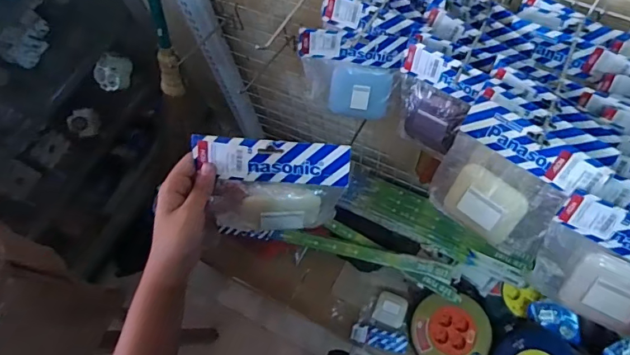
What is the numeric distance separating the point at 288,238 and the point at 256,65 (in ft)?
1.615

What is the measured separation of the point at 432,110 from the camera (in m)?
0.549

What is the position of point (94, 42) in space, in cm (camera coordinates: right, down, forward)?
(-61.2, -37.8, 124.1)

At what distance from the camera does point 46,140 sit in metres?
1.234

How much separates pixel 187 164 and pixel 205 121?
3.742 ft

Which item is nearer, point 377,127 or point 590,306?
point 590,306

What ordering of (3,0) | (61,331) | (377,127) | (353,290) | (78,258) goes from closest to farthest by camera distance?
(61,331), (3,0), (377,127), (353,290), (78,258)

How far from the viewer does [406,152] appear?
1191 mm

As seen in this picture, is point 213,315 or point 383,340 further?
point 213,315

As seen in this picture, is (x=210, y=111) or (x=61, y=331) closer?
(x=61, y=331)

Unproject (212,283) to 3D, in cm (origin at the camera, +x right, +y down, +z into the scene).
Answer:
(-33.6, 34.6, 149.4)

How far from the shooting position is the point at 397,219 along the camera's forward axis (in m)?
1.240

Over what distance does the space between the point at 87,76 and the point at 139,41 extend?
6.80 inches

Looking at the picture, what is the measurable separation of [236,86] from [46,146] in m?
0.545

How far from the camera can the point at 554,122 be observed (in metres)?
0.442

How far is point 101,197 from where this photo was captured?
150.1 cm

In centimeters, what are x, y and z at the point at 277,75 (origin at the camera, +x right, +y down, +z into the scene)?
(-9.6, -26.7, 113.8)

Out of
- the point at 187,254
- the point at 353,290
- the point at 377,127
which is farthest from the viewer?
the point at 353,290

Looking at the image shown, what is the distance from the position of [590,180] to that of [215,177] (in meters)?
0.363

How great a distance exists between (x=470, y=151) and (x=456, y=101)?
0.247 ft

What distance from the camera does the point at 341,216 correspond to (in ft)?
4.233

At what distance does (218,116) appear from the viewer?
5.122 ft

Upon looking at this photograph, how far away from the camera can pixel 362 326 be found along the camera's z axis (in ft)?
4.112
